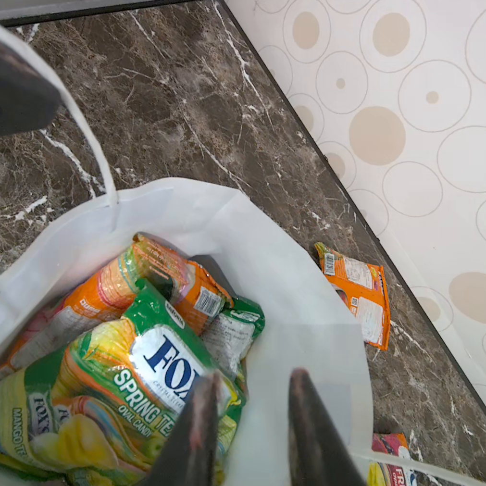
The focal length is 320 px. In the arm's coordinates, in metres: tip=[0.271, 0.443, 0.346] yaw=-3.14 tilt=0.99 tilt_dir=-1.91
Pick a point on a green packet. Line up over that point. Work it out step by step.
Green packet: at (112, 369)
Going straight down, the gripper lands at: (146, 377)
Gap right in the image: about -0.021 m
Gap up in the image: about 0.004 m
Image right, in the arm's axes = (cos(yaw), sin(yaw)) = (cos(-3.14), sin(-3.14)) = (-1.000, -0.002)
Image up, in the arm's axes = (-sin(yaw), cos(yaw)) = (0.002, -1.000)
Move = gap right * image right + gap up * image up = -0.021 * (-1.000, -0.002) + 0.004 * (0.002, -1.000) = (0.021, -0.004) m
Goal = tip + move = (0.271, 0.443) + (0.021, -0.004) = (0.292, 0.439) m
Distance to move = sqrt(0.021^2 + (-0.004)^2) = 0.021 m
Lined up before the move (within 0.02 m)? 0.021 >= 0.02, so no
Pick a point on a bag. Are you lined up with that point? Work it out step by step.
Bag: at (306, 279)
Going straight down, the gripper lands at: (146, 377)
Gap right in the image: about 0.098 m
Gap up in the image: about 0.060 m
Image right, in the arm's axes = (cos(yaw), sin(yaw)) = (cos(-3.14), sin(-3.14)) = (-1.000, -0.002)
Image up, in the arm's axes = (-sin(yaw), cos(yaw)) = (0.002, -1.000)
Move = gap right * image right + gap up * image up = 0.098 * (-1.000, -0.002) + 0.060 * (0.002, -1.000) = (-0.098, -0.060) m
Goal = tip + move = (0.271, 0.443) + (-0.098, -0.060) = (0.173, 0.383) m
Distance to move = sqrt((-0.098)^2 + (-0.060)^2) = 0.115 m
Lined up (within 0.02 m)? 0.115 >= 0.02, so no
